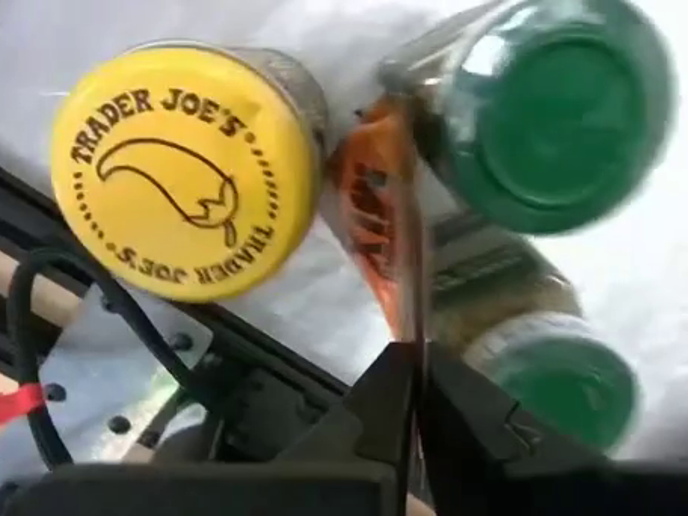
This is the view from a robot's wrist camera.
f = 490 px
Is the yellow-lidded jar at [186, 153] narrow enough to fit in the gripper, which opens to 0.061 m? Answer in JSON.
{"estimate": true}
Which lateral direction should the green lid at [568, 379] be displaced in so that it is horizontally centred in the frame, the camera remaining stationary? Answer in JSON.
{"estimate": "left"}
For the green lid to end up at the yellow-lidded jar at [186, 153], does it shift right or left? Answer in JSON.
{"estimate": "left"}
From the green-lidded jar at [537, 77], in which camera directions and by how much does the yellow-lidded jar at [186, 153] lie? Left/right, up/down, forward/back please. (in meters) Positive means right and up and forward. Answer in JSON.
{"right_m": -0.063, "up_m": -0.014, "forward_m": -0.003}
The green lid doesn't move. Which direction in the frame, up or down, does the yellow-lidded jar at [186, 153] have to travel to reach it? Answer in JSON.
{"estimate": "down"}
